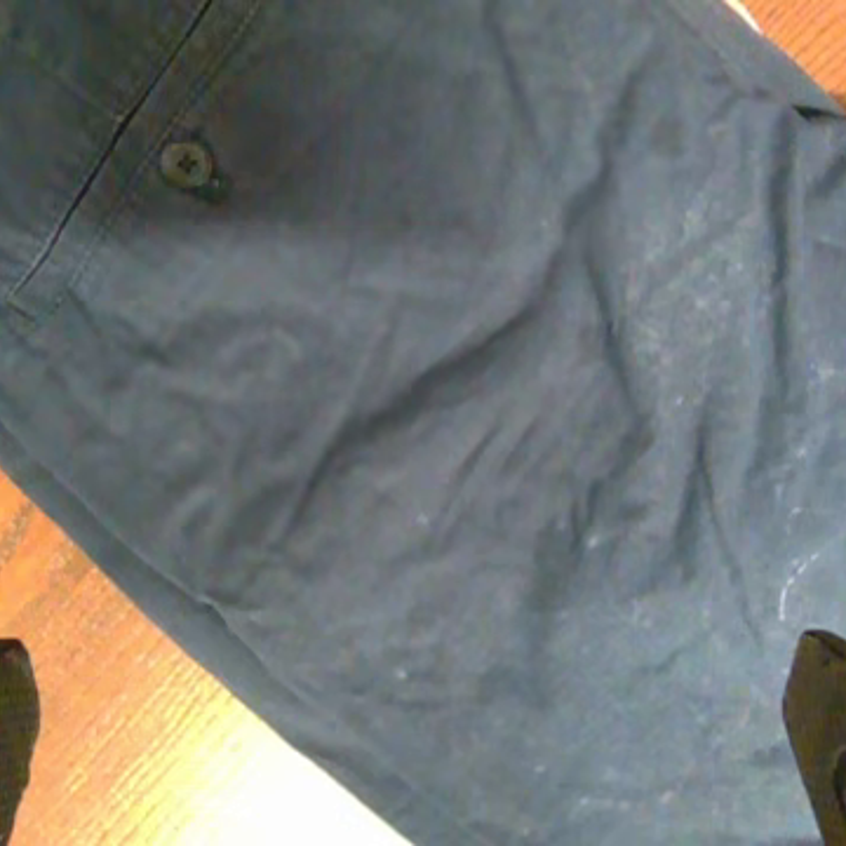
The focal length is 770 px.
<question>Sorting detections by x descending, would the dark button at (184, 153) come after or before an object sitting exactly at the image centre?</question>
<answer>after</answer>
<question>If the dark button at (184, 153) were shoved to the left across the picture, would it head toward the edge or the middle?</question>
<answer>the edge</answer>
